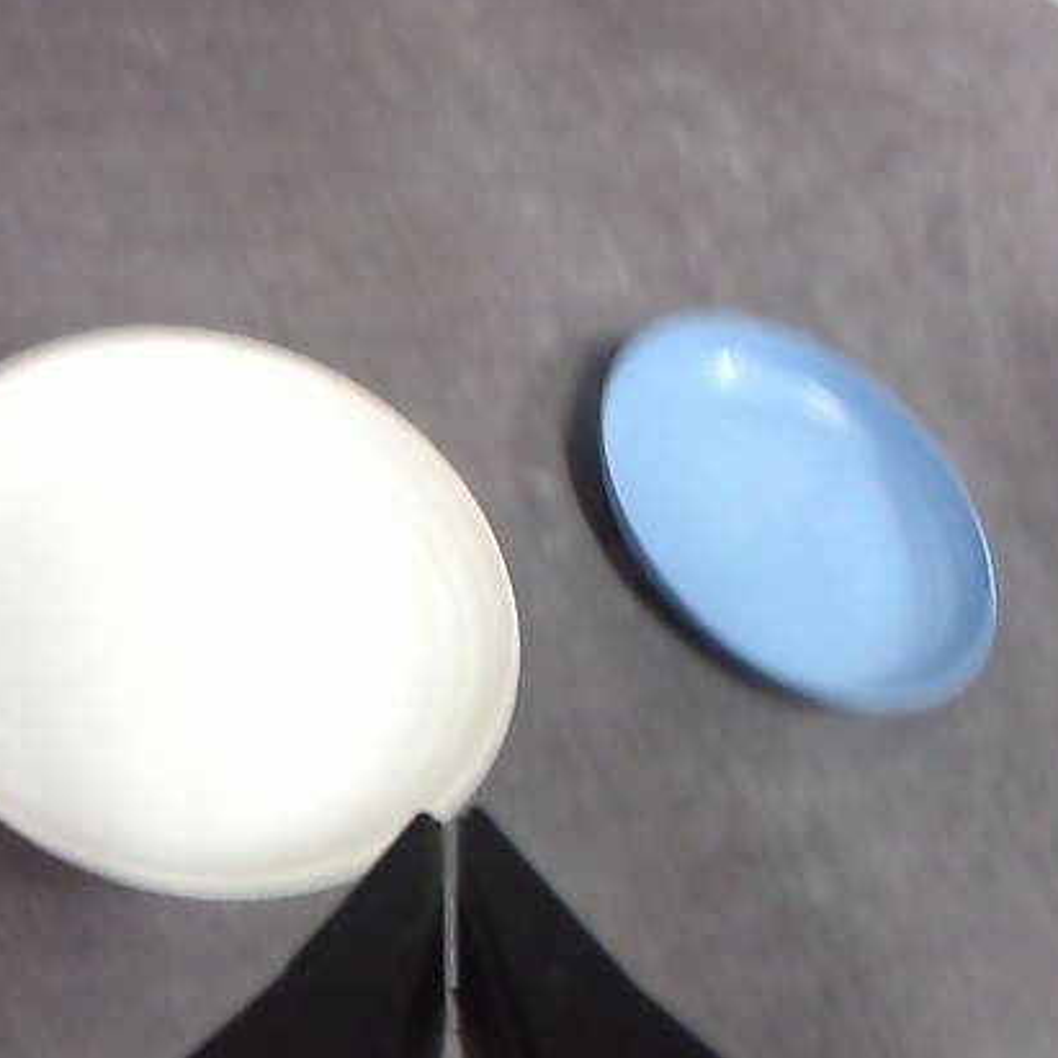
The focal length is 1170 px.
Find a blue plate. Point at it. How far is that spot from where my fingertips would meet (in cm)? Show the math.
Where the fingertips would meet: at (461, 846), depth ≈ 12.3 cm
Blue plate: at (801, 518), depth ≈ 53.2 cm
Ahead = object depth − fingertip depth = 53.2 − 12.3 = 40.9 cm
Right of the fingertips ≈ 15.8 cm
Down from the fingertips ≈ -5.1 cm
Distance = √(ahead² + right² + down²) = √(40.9² + 15.8² + (-5.1)²) = 44.1 cm
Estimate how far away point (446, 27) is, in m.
0.627
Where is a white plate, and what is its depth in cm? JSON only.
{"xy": [194, 616], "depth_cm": 38.8}
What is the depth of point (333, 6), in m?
0.593
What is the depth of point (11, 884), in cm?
32.4
